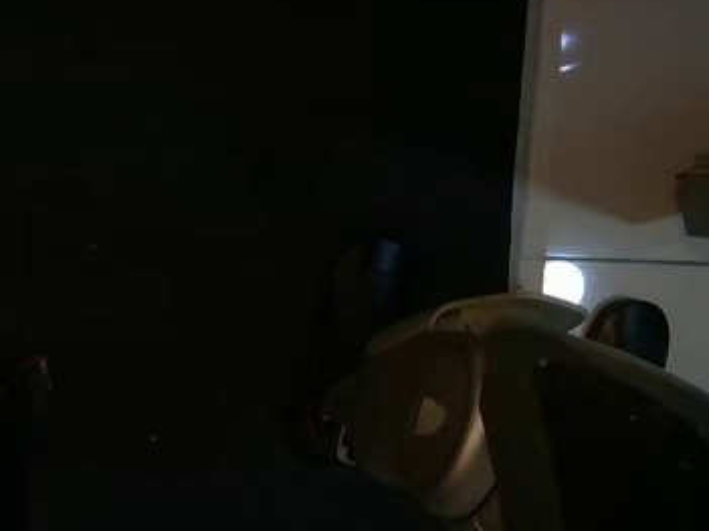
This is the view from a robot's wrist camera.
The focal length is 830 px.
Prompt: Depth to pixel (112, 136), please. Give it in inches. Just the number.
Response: 24.0

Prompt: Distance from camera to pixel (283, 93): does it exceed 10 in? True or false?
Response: True

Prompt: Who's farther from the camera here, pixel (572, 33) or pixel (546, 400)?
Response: pixel (572, 33)

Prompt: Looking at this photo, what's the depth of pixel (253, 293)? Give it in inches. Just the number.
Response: 25.1

